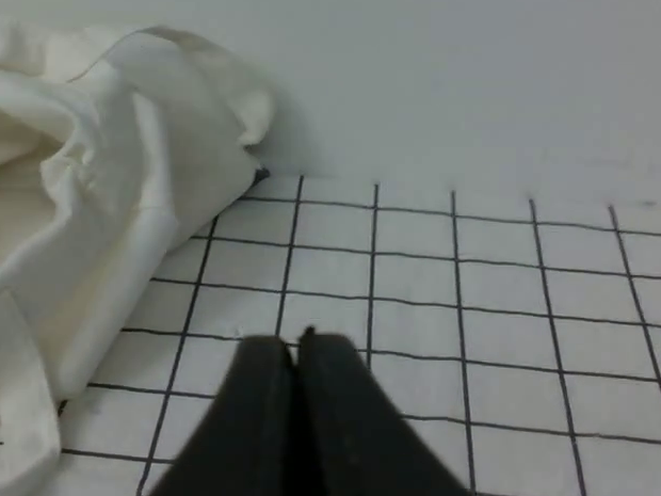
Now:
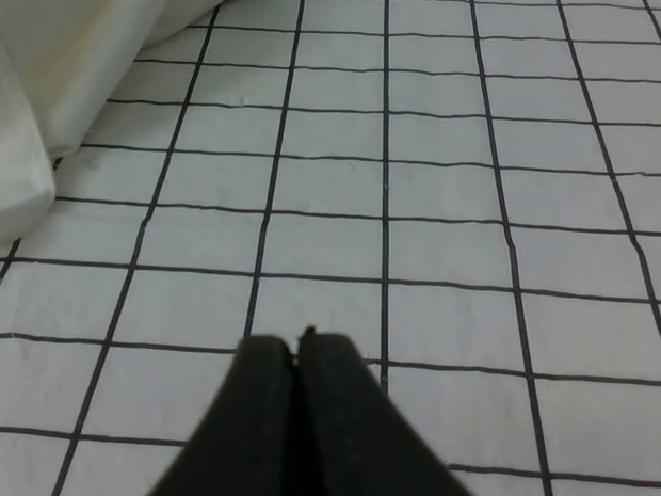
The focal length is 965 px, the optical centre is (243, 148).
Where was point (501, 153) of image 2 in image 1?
[473, 405]
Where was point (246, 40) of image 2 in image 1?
[243, 255]
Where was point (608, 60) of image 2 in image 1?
[576, 293]
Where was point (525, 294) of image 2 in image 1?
out of view
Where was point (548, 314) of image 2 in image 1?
out of view
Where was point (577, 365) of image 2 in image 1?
out of view
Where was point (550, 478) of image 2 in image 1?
out of view
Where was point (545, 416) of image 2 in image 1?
out of view
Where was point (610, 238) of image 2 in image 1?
out of view
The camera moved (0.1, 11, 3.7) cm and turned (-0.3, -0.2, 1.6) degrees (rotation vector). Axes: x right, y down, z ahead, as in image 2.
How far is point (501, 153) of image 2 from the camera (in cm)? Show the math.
In image 1: (473, 405)
Lens distortion: small
Corrected for the turn = (473, 405) rotated by (0.3, 0.2, -1.6) degrees = (483, 393)
Parallax in y = 393 − 153 = 240 px
Pixels from centre = 393 − 148 = 245 px
Depth = (focal length × move down − pixels from centre × move ahead) / parallax = (965 × 11 − 245 × 3.7) / 240 = (10615 − 906.5) / 240 = 9708.5 / 240 = 40.5 cm
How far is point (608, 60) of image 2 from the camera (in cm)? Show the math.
In image 1: (576, 293)
Lens distortion: small
Corrected for the turn = (576, 293) rotated by (0.3, 0.2, -1.6) degrees = (583, 279)
Parallax in y = 279 − 60 = 219 px
Pixels from centre = 279 − 148 = 131 px
Depth = (focal length × move down − pixels from centre × move ahead) / parallax = (965 × 11 − 131 × 3.7) / 219 = (10615 − 484.7) / 219 = 10130.3 / 219 = 46.3 cm
